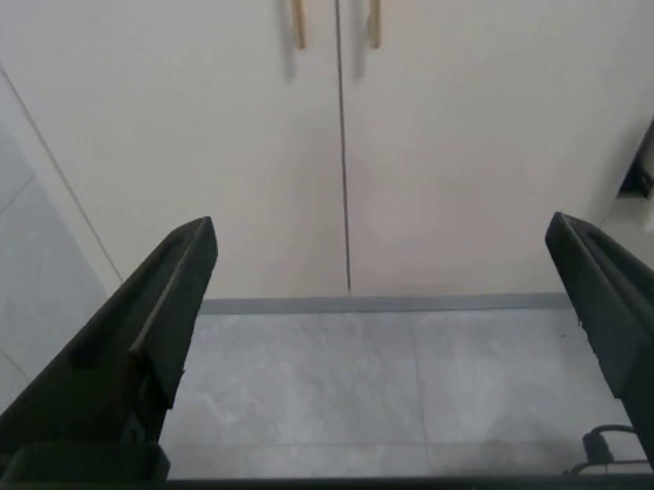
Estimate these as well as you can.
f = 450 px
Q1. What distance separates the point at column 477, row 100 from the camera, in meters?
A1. about 0.560 meters

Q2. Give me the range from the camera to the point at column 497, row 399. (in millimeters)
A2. about 795 millimeters

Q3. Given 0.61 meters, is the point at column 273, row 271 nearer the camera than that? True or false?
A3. false

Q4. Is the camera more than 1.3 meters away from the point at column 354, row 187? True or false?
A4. false

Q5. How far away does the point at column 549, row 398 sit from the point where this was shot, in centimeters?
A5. about 78.7 centimeters

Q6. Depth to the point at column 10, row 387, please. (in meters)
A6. about 0.594 meters

